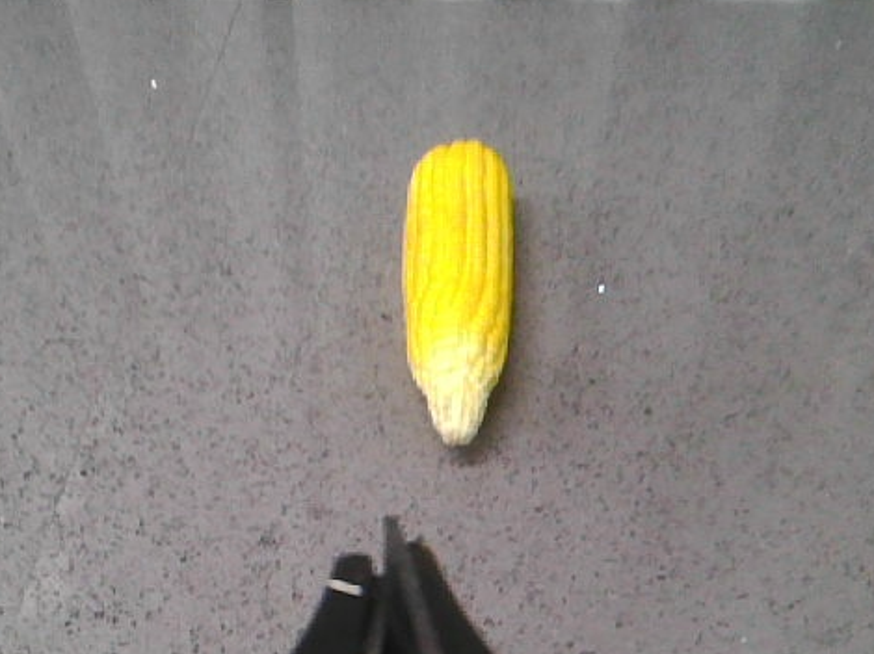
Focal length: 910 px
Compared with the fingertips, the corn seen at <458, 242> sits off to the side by 3 cm to the right.
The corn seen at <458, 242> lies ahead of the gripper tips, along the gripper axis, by 30 cm.
